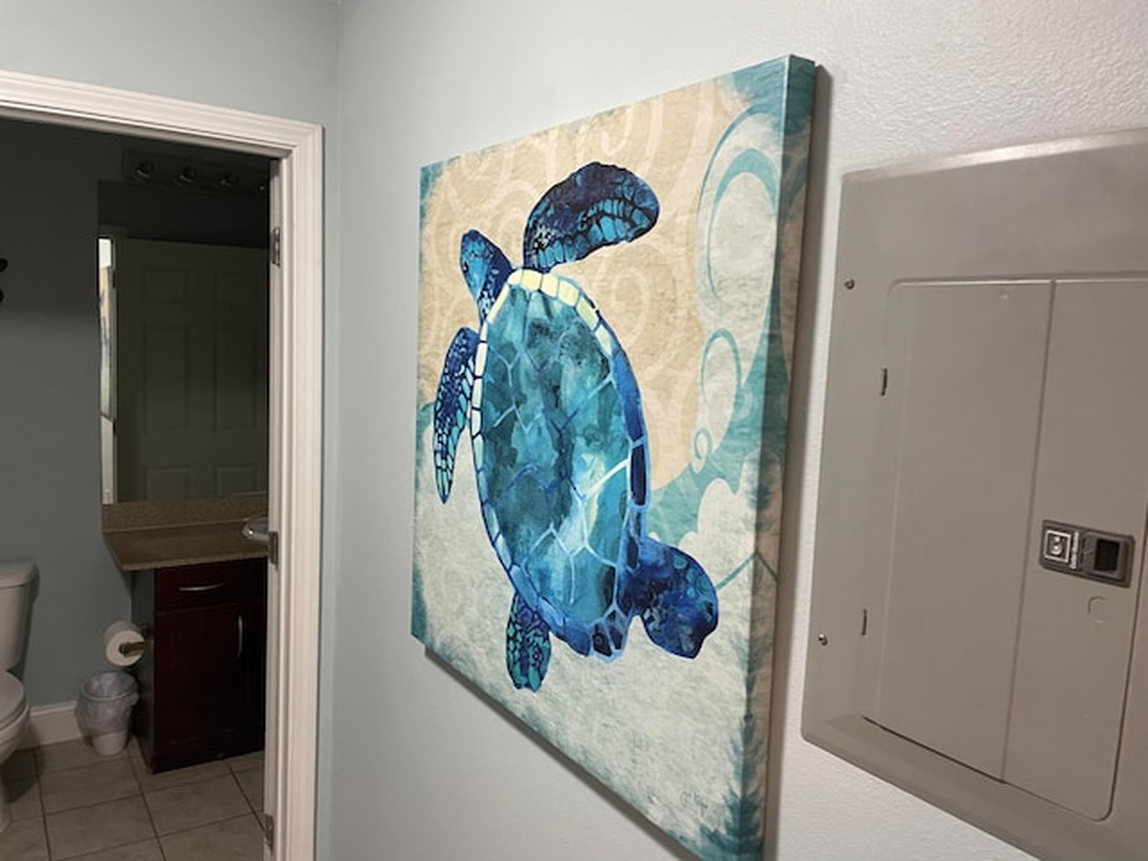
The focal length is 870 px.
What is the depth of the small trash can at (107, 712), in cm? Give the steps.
Opposite edges: (107, 671), (107, 755)
Actual size ≈ 30.0 cm
Size in the image = 755 - 671 = 84 px
Distance = focal length × actual size / size in the image = 870 × 30.0 / 84 = 310.7 cm
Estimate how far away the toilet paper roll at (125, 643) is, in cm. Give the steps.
Opposite edges: (124, 620), (124, 668)
Actual size ≈ 16.4 cm
Size in the image = 668 - 620 = 48 px
Distance = focal length × actual size / size in the image = 870 × 16.4 / 48 = 297.2 cm
